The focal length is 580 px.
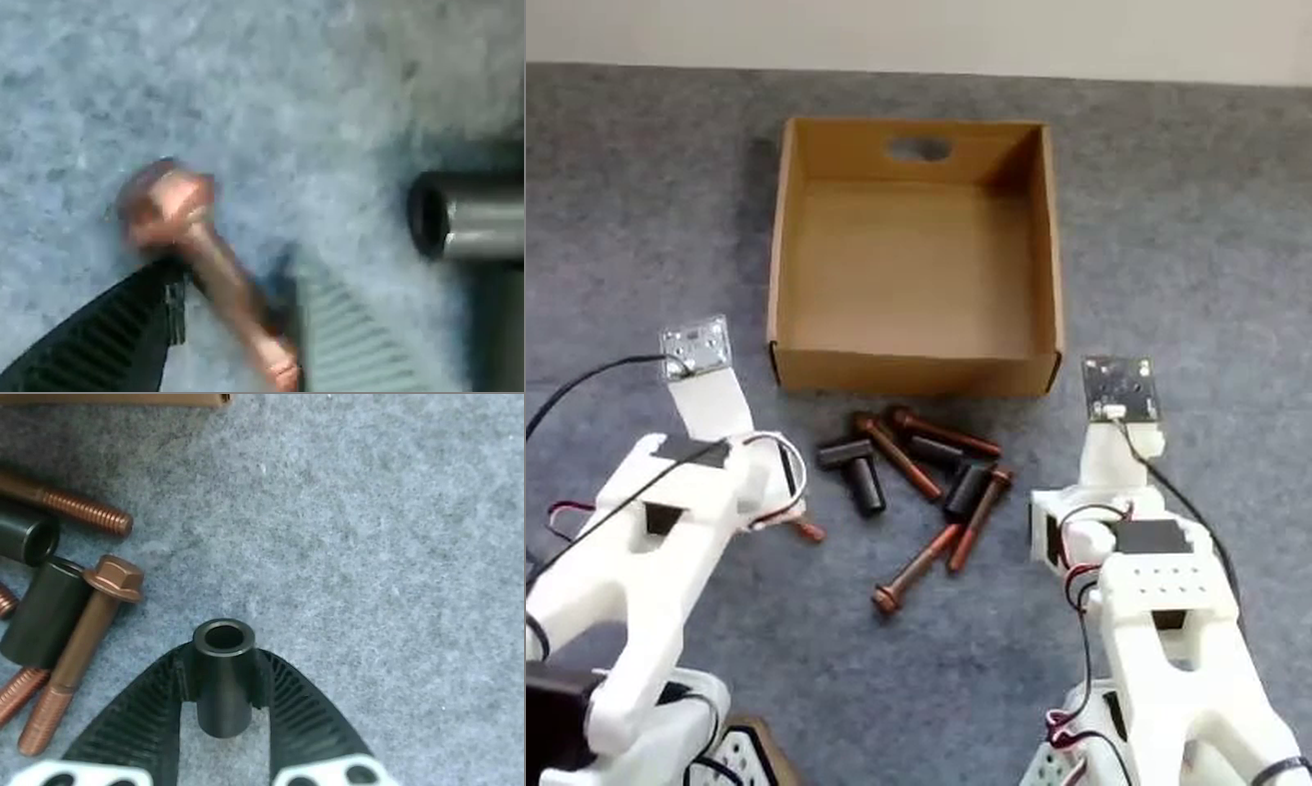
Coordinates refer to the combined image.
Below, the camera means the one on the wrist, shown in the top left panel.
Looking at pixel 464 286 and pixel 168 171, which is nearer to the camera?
pixel 168 171

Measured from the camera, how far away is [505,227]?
0.343ft

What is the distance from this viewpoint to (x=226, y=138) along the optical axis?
0.351ft

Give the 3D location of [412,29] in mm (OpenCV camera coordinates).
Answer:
(27, -30, 106)

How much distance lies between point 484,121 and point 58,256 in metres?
0.085

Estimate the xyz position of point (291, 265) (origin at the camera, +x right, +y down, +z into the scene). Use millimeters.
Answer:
(6, 14, 116)

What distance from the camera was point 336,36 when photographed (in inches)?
4.12

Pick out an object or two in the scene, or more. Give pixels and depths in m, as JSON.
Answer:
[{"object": "copper bolt", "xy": [188, 227], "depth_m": 0.103}]

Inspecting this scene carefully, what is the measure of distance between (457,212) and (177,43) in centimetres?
5.7

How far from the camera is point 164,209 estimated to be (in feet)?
0.328

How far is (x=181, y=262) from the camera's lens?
0.110 metres

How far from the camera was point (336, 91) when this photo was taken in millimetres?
108

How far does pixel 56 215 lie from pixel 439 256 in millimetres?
71

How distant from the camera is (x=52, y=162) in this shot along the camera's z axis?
0.340 feet

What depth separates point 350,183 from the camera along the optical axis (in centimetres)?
11.3

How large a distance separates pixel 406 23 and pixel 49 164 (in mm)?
69
